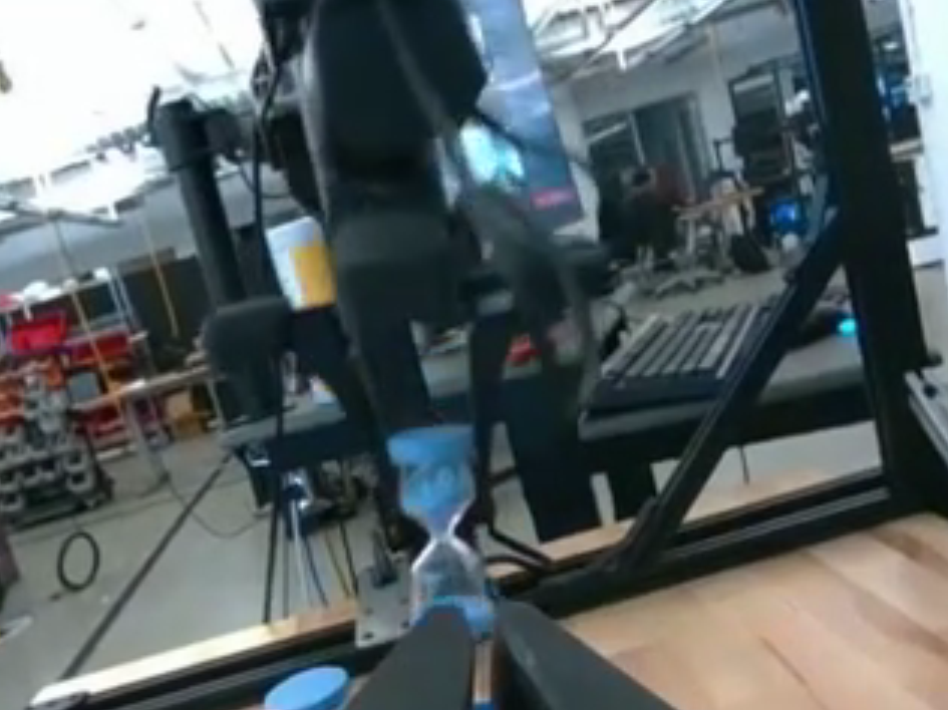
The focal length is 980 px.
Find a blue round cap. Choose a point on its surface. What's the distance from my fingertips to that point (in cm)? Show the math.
Where the fingertips would meet: pixel (484, 642), depth: about 11.0 cm
Blue round cap: pixel (308, 693), depth: about 48.3 cm
Ahead = object depth - fingertip depth = 48.3 - 11.0 = 37.3 cm
Right of the fingertips: about -5.3 cm
Down from the fingertips: about 9.0 cm
Total distance = sqrt(ahead^2 + right^2 + down^2) = sqrt(37.3^2 + (-5.3)^2 + 9.0^2) = 38.7 cm
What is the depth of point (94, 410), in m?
5.30
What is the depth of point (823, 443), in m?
0.96
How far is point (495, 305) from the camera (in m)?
0.45
